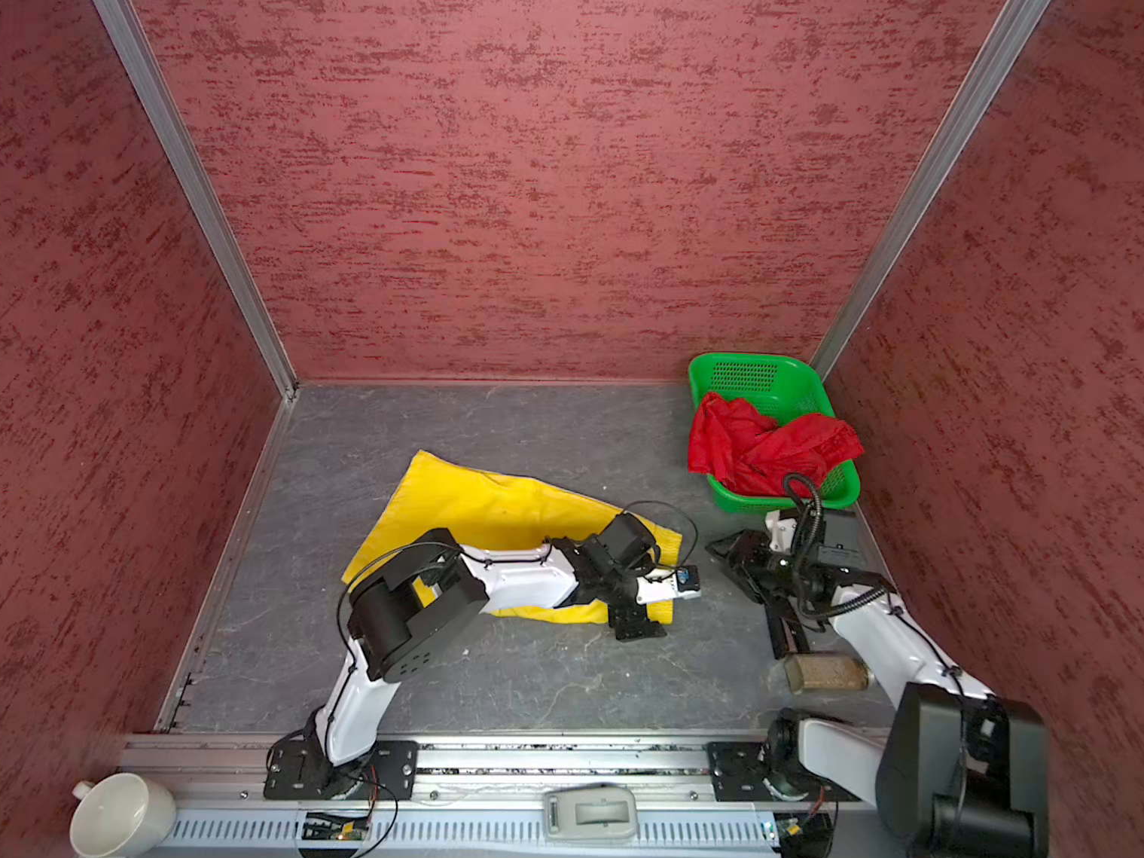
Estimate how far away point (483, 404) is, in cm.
120.3
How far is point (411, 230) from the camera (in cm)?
97.8
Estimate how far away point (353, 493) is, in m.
1.050
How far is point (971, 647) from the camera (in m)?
0.828
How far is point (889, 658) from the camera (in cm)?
52.5
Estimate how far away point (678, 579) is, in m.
0.764
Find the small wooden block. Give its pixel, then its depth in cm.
(804, 672), 80.0 cm
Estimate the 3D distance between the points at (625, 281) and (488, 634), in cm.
69.5
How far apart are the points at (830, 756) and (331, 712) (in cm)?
54.7
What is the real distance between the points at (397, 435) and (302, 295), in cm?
33.6
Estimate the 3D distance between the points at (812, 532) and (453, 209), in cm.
75.8
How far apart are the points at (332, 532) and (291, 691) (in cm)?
27.0
